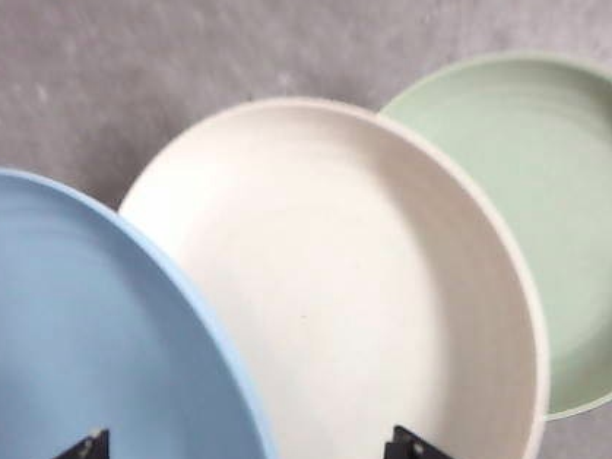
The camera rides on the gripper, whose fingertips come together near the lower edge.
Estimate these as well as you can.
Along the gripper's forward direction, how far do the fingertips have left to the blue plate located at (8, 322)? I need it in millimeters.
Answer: around 102 mm
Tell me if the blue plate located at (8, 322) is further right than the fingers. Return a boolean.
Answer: false
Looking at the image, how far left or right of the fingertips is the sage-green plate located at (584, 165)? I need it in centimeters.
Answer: right: 18.1 cm
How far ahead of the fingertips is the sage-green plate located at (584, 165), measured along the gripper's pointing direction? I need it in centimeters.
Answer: around 25.1 cm
